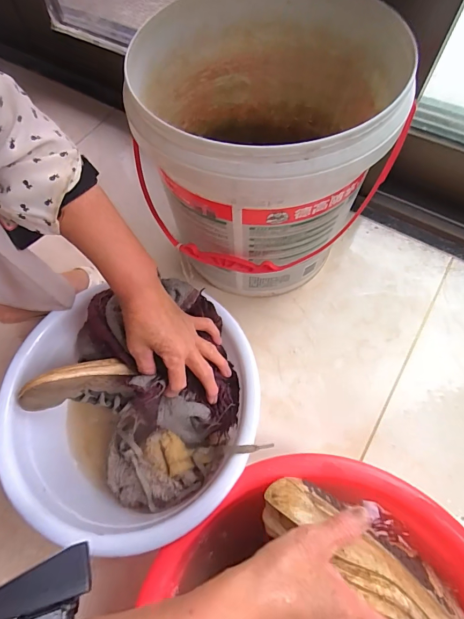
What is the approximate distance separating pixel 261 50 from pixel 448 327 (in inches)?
19.96

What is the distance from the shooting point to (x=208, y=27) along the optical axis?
44.3 centimetres

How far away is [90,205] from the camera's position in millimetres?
339

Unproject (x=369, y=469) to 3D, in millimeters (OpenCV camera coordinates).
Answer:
(145, 167, 419)

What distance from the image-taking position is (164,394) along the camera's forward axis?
438 mm

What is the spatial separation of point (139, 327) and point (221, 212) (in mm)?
159

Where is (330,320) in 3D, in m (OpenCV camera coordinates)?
(0.159, 0.015, 0.613)

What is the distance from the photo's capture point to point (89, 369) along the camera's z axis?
1.442ft

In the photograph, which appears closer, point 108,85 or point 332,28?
point 332,28

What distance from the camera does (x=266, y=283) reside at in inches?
22.34

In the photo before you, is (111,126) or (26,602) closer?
(26,602)

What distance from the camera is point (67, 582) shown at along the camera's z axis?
272 millimetres

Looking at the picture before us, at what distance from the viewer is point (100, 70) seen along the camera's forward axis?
794mm

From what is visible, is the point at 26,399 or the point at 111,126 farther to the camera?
the point at 111,126

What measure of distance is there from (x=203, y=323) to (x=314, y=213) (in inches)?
7.38

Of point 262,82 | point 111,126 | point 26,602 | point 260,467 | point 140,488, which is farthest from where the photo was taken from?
point 111,126

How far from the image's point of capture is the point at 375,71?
462 mm

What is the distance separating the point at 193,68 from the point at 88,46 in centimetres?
45.6

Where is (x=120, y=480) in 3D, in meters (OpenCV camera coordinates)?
(-0.142, 0.212, 0.476)

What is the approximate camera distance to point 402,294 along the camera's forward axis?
2.062 feet

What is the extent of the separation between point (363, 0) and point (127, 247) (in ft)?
1.270

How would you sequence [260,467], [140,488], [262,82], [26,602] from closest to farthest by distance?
[26,602]
[260,467]
[140,488]
[262,82]

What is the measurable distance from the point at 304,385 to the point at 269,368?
0.058 m
